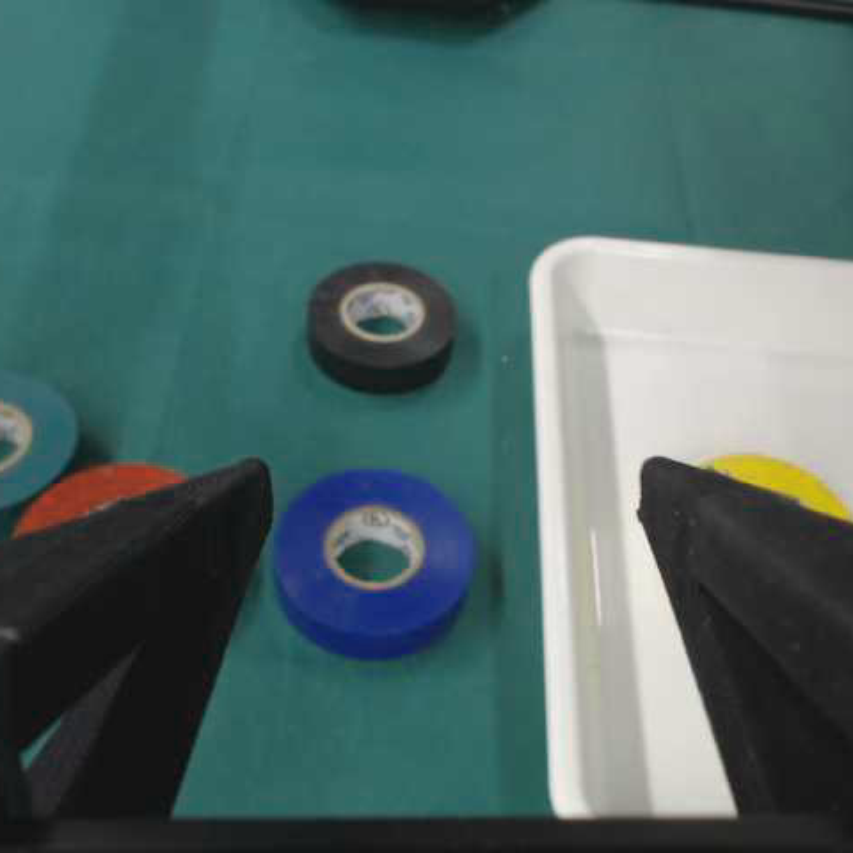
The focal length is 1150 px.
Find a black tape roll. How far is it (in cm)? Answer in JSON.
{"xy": [406, 356], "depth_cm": 48.5}
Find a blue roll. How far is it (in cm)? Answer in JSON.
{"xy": [354, 617], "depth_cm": 40.1}
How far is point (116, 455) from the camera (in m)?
0.454
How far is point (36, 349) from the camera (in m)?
0.485
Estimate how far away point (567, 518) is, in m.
0.416
